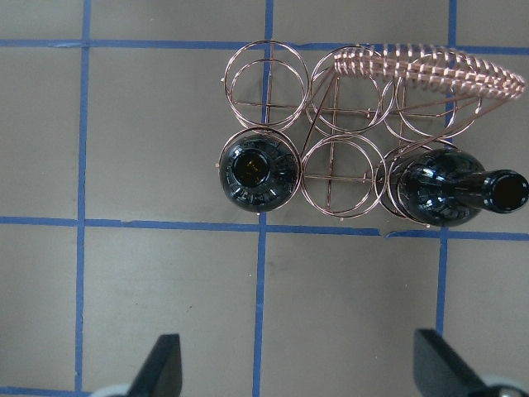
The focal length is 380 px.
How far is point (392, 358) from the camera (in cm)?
50.7
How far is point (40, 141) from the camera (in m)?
0.51
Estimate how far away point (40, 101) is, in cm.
51.1
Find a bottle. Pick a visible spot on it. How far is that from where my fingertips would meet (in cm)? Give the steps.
Where the fingertips would meet: at (295, 339), depth ≈ 16.0 cm
Bottle: at (440, 186), depth ≈ 32.1 cm
Forward = object depth − fingertip depth = 32.1 − 16.0 = 16.1 cm
Right of the fingertips ≈ 13.2 cm
Down from the fingertips ≈ -6.8 cm
Distance = √(forward² + right² + down²) = √(16.1² + 13.2² + (-6.8)²) = 21.9 cm
